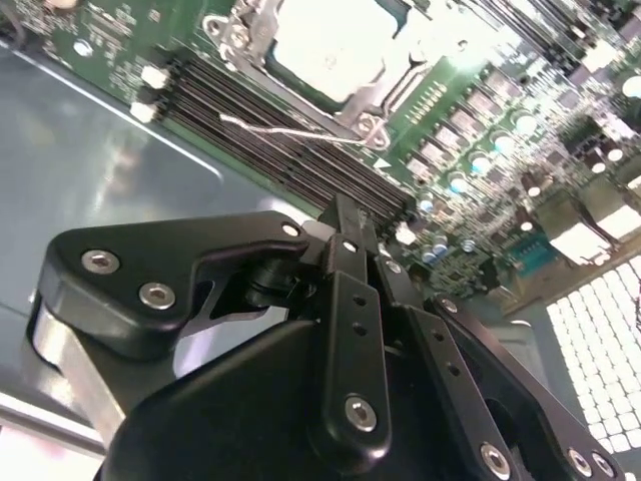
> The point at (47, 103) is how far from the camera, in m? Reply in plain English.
Its depth is about 0.188 metres.
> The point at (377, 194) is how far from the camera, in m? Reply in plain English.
Its depth is about 0.224 metres.
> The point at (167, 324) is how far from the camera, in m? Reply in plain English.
Its depth is about 0.067 metres.
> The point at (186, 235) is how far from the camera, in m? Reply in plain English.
Its depth is about 0.088 metres.
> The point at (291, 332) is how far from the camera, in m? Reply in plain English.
Its depth is about 0.083 metres.
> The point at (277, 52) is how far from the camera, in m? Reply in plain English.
Its depth is about 0.176 metres.
